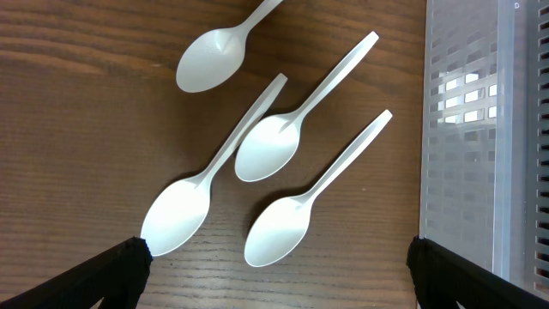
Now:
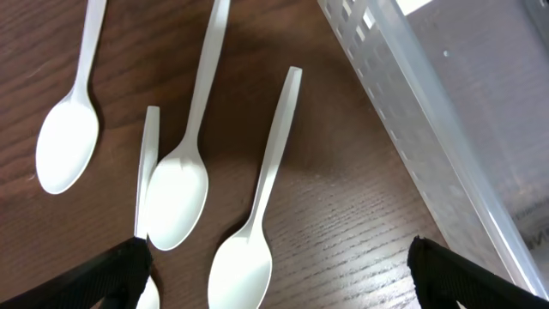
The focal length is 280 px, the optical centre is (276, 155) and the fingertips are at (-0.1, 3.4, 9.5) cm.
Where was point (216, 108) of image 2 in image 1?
[325, 105]
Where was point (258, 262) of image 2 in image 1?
[296, 226]
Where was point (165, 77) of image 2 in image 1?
[303, 62]
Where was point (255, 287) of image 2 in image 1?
[282, 244]
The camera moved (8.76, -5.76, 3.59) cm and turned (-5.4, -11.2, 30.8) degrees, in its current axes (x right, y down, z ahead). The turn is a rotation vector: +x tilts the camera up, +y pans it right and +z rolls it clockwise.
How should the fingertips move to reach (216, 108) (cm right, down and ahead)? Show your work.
Same point in image 1: (325, 105)
Lens distortion: small
Without the rotation = (325, 105) rotated by (5.4, 11.2, -30.8) degrees = (340, 41)
Disparity in x = 340 − 216 = 124 px
Pixels from centre = 340 − 276 = 64 px
Depth = (focal length × move right − pixels from centre × move ahead) ÷ disparity = (280 × 8.76 − 64 × 3.59) ÷ 124 = (2452.8 − 229.76) ÷ 124 = 2223.04 ÷ 124 = 17.9 cm
Right of the camera = (x − centre x) × depth ÷ focal length = (216 − 276) × 17.9 ÷ 280 = -3.8 cm
Down from the camera = (y − centre y) × depth ÷ focal length = (108 − 155) × 17.9 ÷ 280 = -3.0 cm
From the fingertips = (right, down, depth) − fingertips = (-3.8, -3.0, 17.9) − (-0.1, 3.4, 9.5) = (-3.7, -6.4, 8.4) cm
Between the fingers? no
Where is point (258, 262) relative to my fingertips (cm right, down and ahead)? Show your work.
Same point in image 1: (296, 226)
Lens distortion: small
Without the rotation = (296, 226) rotated by (5.4, 11.2, -30.8) degrees = (377, 167)
Disparity in x = 377 − 258 = 119 px
Pixels from centre = 377 − 276 = 101 px
Depth = (focal length × move right − pixels from centre × move ahead) ÷ disparity = (280 × 8.76 − 101 × 3.59) ÷ 119 = (2452.8 − 362.59) ÷ 119 = 2090.21 ÷ 119 = 17.6 cm
Right of the camera = (x − centre x) × depth ÷ focal length = (258 − 276) × 17.6 ÷ 280 = -1.1 cm
Down from the camera = (y − centre y) × depth ÷ focal length = (262 − 155) × 17.6 ÷ 280 = 6.7 cm
From the fingertips = (right, down, depth) − fingertips = (-1.1, 6.7, 17.6) − (-0.1, 3.4, 9.5) = (-1.0, 3.3, 8.1) cm
Between the fingers? no
